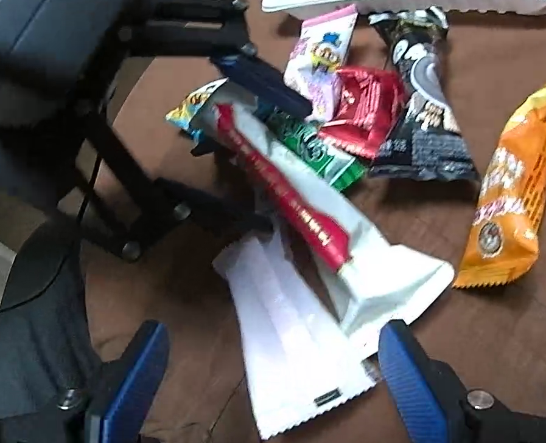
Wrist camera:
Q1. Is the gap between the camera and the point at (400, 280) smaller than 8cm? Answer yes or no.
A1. no

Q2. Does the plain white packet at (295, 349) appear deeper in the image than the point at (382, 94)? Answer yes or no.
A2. no

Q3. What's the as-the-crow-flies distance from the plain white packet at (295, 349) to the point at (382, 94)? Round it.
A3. I'd say 13cm.

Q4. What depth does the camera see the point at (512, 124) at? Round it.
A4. 13cm from the camera.

